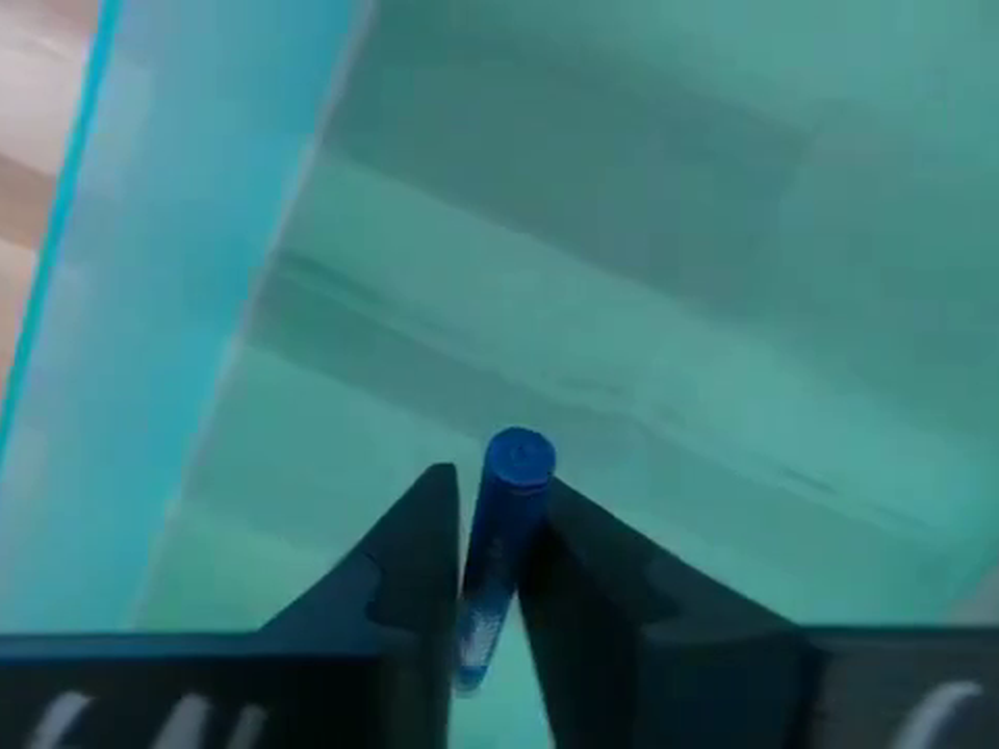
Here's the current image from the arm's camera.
### In this image, how far are the gripper's fingertips from the thin blue stick at (502, 510) (inches)?
1.0

